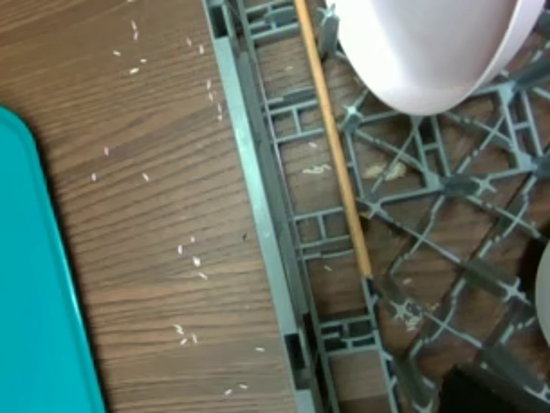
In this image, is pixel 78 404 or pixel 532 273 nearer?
pixel 532 273

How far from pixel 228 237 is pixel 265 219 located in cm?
11.0

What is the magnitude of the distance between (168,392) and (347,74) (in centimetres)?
25.4

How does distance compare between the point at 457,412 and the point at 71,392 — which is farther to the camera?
the point at 71,392

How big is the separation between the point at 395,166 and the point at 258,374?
0.168 metres

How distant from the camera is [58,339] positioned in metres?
0.426

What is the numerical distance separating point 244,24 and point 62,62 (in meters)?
0.143

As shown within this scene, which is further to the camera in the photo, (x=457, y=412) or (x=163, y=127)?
(x=163, y=127)

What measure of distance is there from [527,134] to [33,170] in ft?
1.080

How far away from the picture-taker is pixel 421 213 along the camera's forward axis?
0.397 metres

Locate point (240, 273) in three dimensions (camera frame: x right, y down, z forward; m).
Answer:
(-0.026, 0.046, 0.416)

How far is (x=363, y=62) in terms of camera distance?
0.346 metres

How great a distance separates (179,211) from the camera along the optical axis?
417 millimetres

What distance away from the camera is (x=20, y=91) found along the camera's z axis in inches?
16.65

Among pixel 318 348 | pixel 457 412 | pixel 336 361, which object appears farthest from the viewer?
pixel 336 361

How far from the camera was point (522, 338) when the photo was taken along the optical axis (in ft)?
1.305

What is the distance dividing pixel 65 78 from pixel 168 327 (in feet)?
0.660

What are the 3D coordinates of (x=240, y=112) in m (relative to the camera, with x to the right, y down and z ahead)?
(-0.019, -0.049, 0.309)

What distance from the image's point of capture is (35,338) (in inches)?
16.81

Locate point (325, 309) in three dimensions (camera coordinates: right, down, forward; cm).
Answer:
(3.1, 6.7, 40.2)

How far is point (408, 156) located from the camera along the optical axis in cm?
39.1

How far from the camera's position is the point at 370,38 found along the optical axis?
345 millimetres

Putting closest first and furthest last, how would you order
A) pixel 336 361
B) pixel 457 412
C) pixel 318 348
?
pixel 457 412 → pixel 318 348 → pixel 336 361
